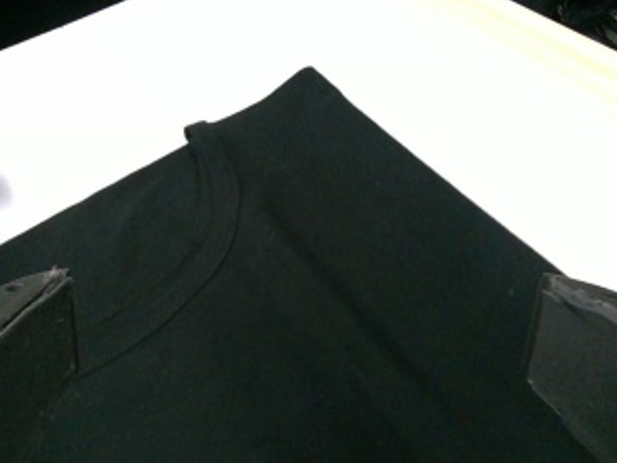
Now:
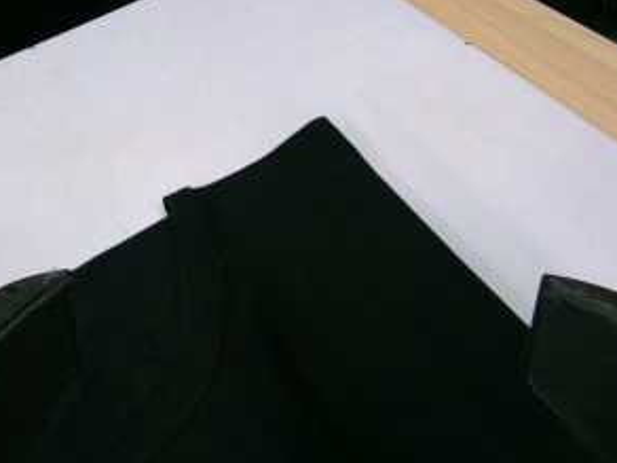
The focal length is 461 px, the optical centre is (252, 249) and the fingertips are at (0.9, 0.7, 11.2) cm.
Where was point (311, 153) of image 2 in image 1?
[304, 95]
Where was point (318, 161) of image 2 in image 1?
[308, 99]
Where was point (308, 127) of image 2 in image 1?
[298, 74]
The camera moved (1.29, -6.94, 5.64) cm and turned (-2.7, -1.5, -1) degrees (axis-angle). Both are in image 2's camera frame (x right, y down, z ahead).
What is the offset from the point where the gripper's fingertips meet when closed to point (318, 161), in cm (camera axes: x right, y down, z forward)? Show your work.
Same point in image 1: (308, 99)
Lens distortion: small
Without the rotation = (308, 99) rotated by (2.7, 1.5, 1) degrees = (324, 75)
Disparity in y = 75 - 161 = -86 px
Pixels from centre = 75 - 249 = -174 px
Depth = (focal length × move down - pixels from centre × move ahead) / disparity = (461 × (-6.94) - (-174) × 5.64) / (-86) = (-3199.34 - (-981.36)) / (-86) = -2217.98 / (-86) = 25.8 cm
Right of the camera = (x - centre x) × depth / focal length = (318 - 252) × 25.8 / 461 = 3.7 cm
Down from the camera = (y - centre y) × depth / focal length = (161 - 249) × 25.8 / 461 = -4.9 cm
From the fingertips = (right, down, depth) - fingertips = (3.7, -4.9, 25.8) - (0.9, 0.7, 11.2) = (2.8, -5.6, 14.6) cm
Between the fingers? no
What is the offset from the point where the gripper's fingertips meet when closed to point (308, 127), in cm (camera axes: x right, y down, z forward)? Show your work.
Same point in image 1: (298, 74)
Lens distortion: small
Without the rotation = (298, 74) rotated by (2.7, 1.5, 1) degrees = (315, 49)
Disparity in y = 49 - 127 = -78 px
Pixels from centre = 49 - 249 = -200 px
Depth = (focal length × move down - pixels from centre × move ahead) / disparity = (461 × (-6.94) - (-200) × 5.64) / (-78) = (-3199.34 - (-1128)) / (-78) = -2071.34 / (-78) = 26.6 cm
Right of the camera = (x - centre x) × depth / focal length = (308 - 252) × 26.6 / 461 = 3.2 cm
Down from the camera = (y - centre y) × depth / focal length = (127 - 249) × 26.6 / 461 = -7.0 cm
From the fingertips = (right, down, depth) - fingertips = (3.2, -7.0, 26.6) - (0.9, 0.7, 11.2) = (2.3, -7.7, 15.4) cm
Between the fingers? no
